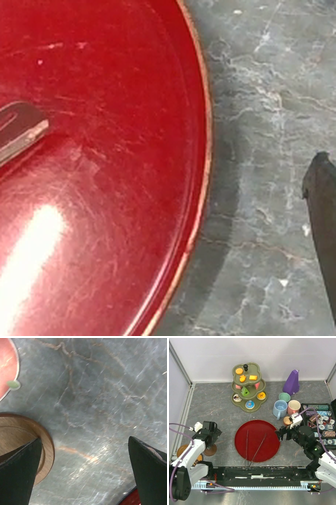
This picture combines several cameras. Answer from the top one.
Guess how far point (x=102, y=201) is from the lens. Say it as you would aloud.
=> two hundred eighty-nine millimetres
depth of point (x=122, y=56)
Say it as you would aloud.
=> three hundred five millimetres
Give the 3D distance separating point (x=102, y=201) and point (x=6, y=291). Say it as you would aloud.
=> fifty-eight millimetres
